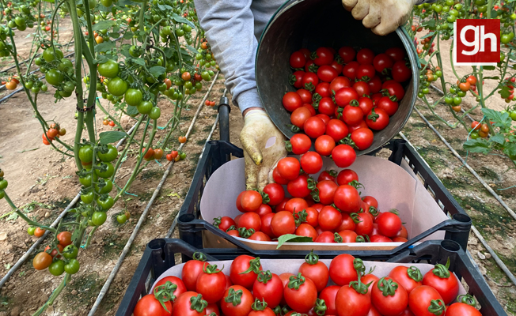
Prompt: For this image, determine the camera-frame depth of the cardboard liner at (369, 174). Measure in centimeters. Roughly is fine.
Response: Roughly 85cm from the viewpoint.

